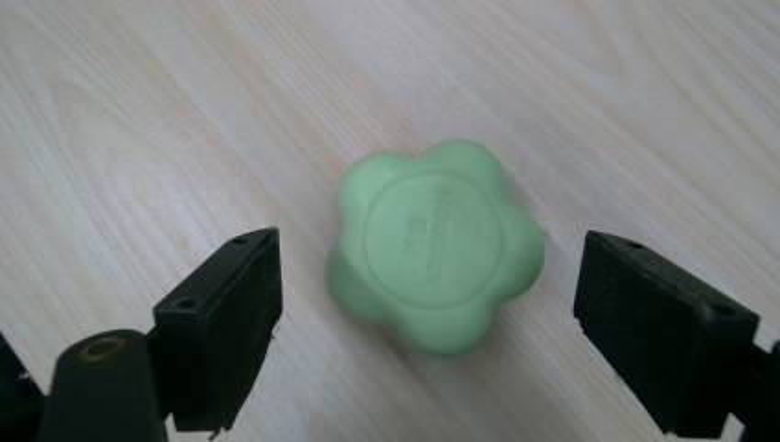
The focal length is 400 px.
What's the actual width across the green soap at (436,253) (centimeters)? 5.8cm
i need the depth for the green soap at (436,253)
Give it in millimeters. 111mm
